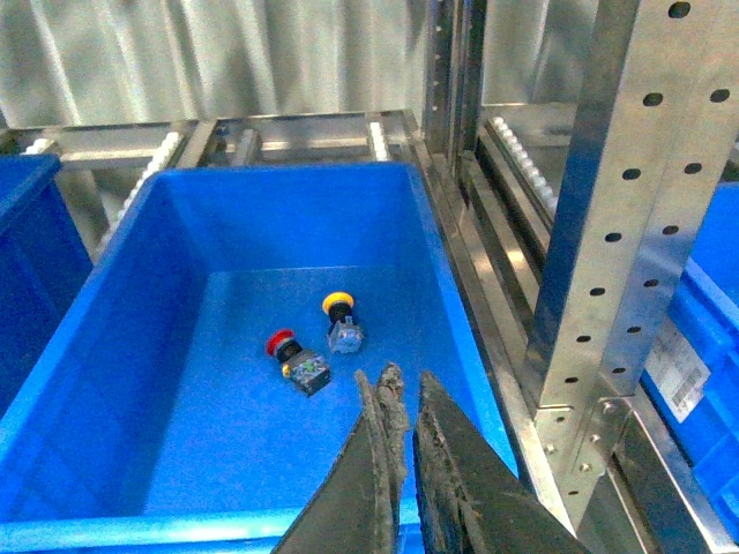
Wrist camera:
(1) The red button located at x=296, y=358 — depth?
Solution: It's roughly 53.3 cm from the lens.
(2) Estimate how far from the lens the yellow button located at x=342, y=321 is.
Solution: I'd say 56.7 cm.
(3) Pixel x=210, y=305: more than 30 cm from the lens or not?
Solution: yep
(4) Please report the distance between the lens and pixel x=644, y=402.
Solution: About 44.9 cm.
